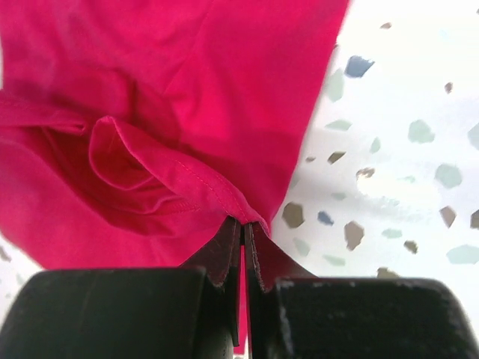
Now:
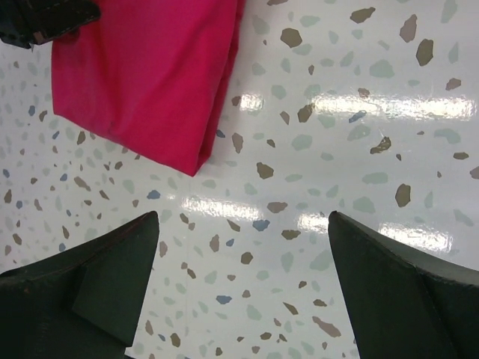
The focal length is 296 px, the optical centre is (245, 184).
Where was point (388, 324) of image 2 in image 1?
on the gripper
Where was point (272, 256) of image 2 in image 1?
out of view
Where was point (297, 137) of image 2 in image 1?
[458, 247]
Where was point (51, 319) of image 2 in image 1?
on the gripper
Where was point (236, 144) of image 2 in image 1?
[351, 238]
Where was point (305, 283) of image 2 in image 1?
out of view
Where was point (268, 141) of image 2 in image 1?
[407, 244]
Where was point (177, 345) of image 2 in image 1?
out of view
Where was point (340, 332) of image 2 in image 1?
out of view
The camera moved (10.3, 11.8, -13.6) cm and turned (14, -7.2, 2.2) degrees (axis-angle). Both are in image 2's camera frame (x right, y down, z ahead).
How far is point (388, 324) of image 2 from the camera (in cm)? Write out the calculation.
Same point in image 1: it moves with the camera, so can't triangulate
Estimated depth ≈ 8.8 cm
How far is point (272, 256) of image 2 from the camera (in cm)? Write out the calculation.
Same point in image 1: out of view, so can't triangulate
Estimated depth ≈ 30.8 cm
